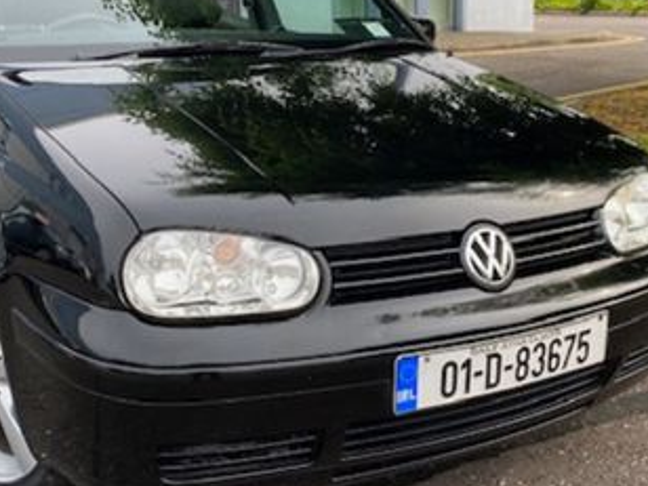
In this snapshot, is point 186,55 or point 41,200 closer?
point 41,200

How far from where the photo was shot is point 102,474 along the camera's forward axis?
2.13 metres

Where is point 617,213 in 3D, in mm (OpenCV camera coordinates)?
(784, -79, 2574)

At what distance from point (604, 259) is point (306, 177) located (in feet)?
2.67

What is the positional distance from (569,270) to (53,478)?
53.6 inches

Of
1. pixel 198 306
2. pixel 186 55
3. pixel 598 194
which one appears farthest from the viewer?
pixel 186 55

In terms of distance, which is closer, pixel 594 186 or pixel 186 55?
pixel 594 186

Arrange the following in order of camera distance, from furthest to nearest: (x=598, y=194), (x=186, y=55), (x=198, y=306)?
(x=186, y=55), (x=598, y=194), (x=198, y=306)

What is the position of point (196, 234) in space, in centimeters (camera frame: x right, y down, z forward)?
(-27, -2, 211)

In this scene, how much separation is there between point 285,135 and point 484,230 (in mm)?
582

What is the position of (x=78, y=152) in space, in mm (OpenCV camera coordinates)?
(-584, -217, 2327)

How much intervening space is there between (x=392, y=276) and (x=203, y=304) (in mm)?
429

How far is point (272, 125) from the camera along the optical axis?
8.43 feet

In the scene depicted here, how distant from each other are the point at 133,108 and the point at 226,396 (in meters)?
0.96

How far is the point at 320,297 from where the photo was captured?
2126 millimetres

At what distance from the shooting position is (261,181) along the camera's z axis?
2248 millimetres

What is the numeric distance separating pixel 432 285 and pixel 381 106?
78 cm

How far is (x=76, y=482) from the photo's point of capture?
2.21m

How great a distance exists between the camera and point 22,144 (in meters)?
2.44

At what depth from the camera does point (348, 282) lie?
7.08 feet

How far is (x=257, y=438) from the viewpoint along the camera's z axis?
2.09 metres

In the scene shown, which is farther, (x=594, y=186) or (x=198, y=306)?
(x=594, y=186)

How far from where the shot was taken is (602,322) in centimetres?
240
